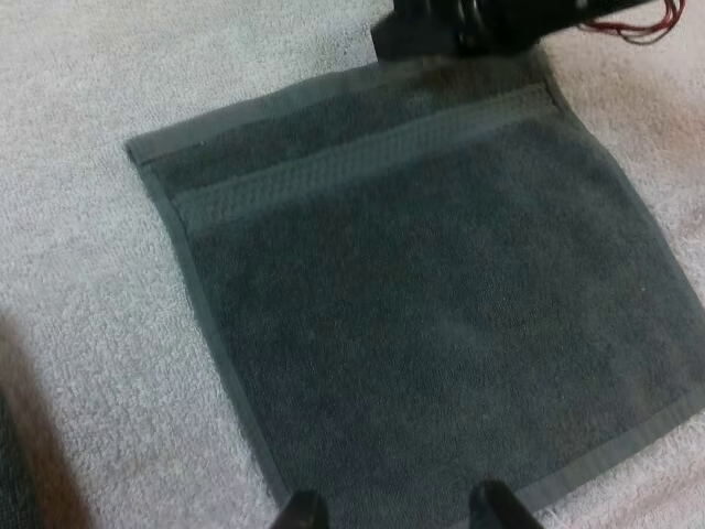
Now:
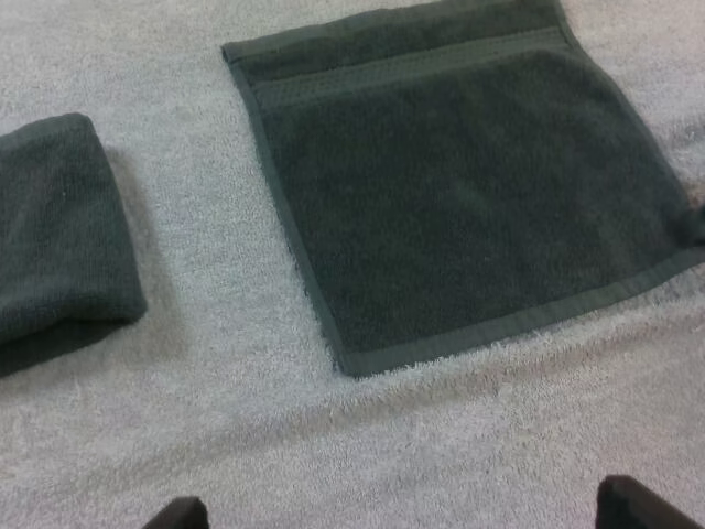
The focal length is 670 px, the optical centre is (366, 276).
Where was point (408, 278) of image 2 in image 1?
[394, 455]
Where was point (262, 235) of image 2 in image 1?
[204, 418]
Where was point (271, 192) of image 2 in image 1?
[211, 353]
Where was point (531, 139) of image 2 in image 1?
[524, 244]
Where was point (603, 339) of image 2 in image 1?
[623, 508]
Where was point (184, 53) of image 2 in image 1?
[73, 155]
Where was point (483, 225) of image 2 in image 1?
[477, 369]
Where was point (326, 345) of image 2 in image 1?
out of view
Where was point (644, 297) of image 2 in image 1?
[663, 442]
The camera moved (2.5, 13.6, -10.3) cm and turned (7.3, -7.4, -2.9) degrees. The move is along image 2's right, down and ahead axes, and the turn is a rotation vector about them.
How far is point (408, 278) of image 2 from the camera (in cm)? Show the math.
In image 1: (394, 455)
Lens distortion: small
Without the rotation = (394, 455) rotated by (-7.3, 7.4, 2.9) degrees = (473, 557)
Disparity in y = 557 - 278 = 279 px
Pixels from centre = 557 - 276 = 281 px
Depth = (focal length * move down - pixels from centre * move ahead) / disparity = (670 * 13.6 - 281 * (-10.3)) / 279 = (9112 - (-2894.3)) / 279 = 12006.3 / 279 = 43.0 cm
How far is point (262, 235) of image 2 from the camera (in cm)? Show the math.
In image 1: (204, 418)
Lens distortion: small
Without the rotation = (204, 418) rotated by (-7.3, 7.4, 2.9) degrees = (280, 499)
Disparity in y = 499 - 235 = 264 px
Pixels from centre = 499 - 276 = 223 px
Depth = (focal length * move down - pixels from centre * move ahead) / disparity = (670 * 13.6 - 223 * (-10.3)) / 264 = (9112 - (-2296.9)) / 264 = 11408.9 / 264 = 43.2 cm
